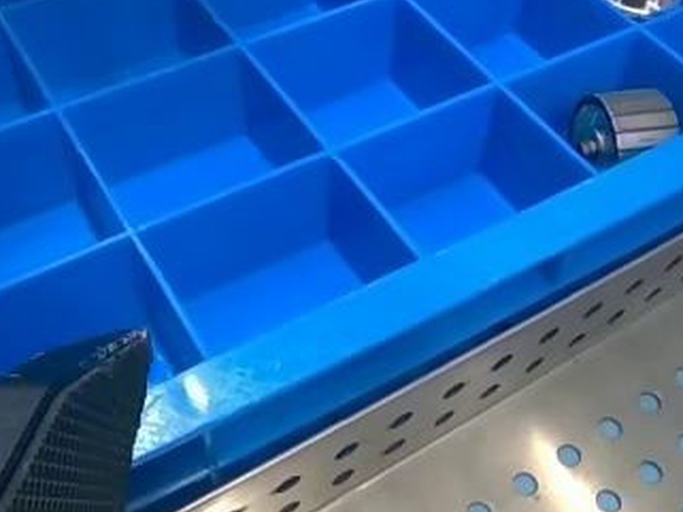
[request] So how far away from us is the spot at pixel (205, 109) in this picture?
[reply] 26.4 centimetres.
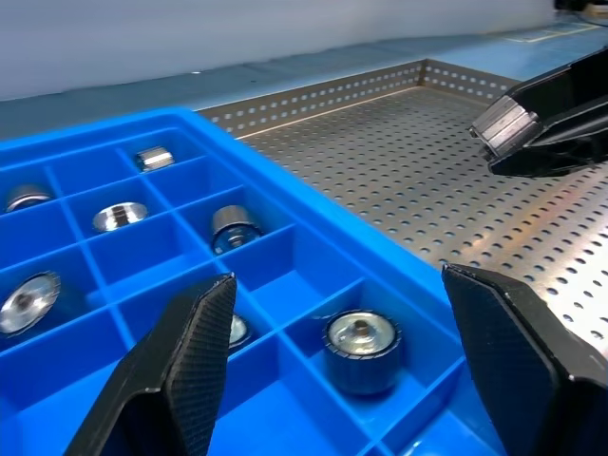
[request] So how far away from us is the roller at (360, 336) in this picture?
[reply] 16.2 centimetres.
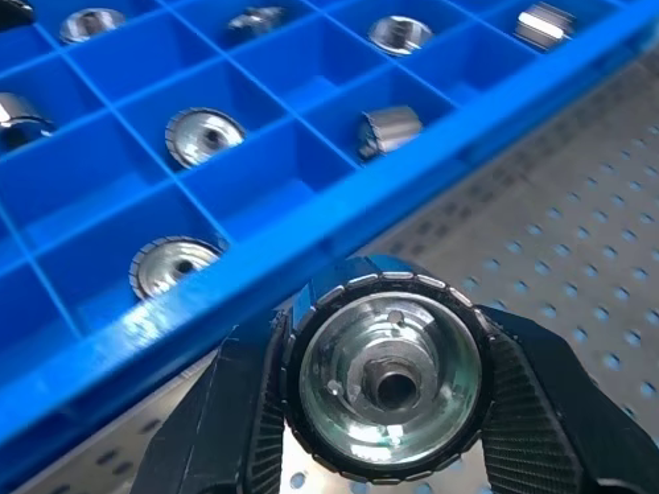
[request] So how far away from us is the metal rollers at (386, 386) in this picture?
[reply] 8.4 centimetres.
